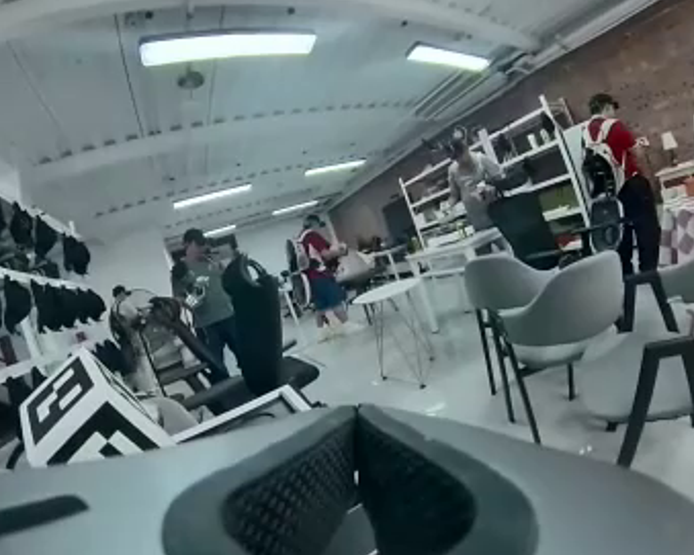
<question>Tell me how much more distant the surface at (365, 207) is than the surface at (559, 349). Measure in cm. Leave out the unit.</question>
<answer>428</answer>
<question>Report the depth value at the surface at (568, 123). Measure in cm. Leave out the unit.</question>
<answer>299</answer>
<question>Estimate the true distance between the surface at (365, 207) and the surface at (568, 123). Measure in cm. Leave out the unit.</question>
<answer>332</answer>
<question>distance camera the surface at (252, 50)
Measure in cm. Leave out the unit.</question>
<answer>168</answer>
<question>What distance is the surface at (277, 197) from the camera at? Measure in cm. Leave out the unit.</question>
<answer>461</answer>
